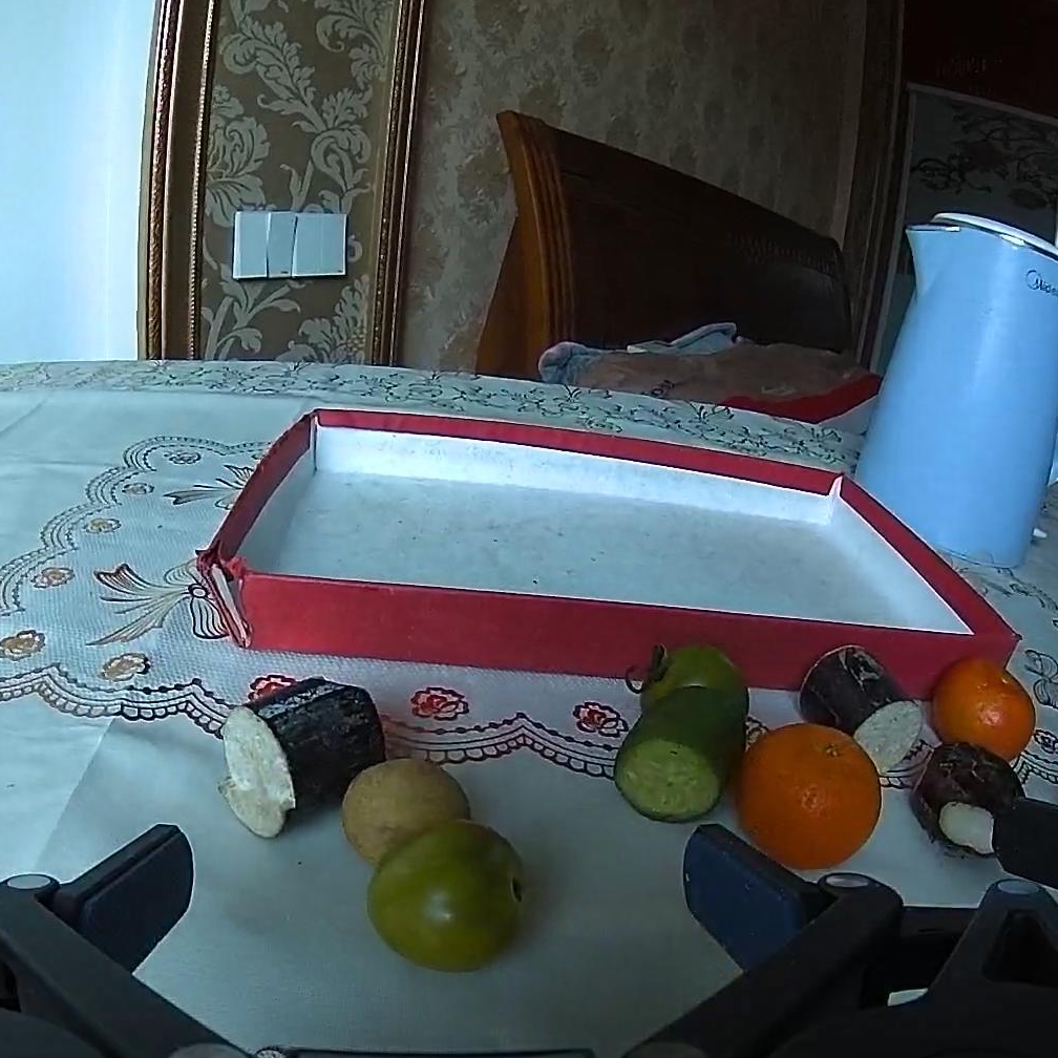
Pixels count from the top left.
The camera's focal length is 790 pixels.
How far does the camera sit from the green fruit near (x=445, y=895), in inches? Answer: The camera is separated from the green fruit near (x=445, y=895) by 6.0 inches.
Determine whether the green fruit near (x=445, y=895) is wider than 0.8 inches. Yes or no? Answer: yes
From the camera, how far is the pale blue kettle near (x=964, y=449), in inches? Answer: The pale blue kettle near (x=964, y=449) is at a depth of 16.9 inches.
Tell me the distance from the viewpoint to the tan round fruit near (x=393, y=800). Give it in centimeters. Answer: The camera is separated from the tan round fruit near (x=393, y=800) by 18.2 centimeters.
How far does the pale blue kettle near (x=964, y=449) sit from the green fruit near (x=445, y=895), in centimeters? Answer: The segment joining the green fruit near (x=445, y=895) and the pale blue kettle near (x=964, y=449) has a length of 47.8 centimeters.
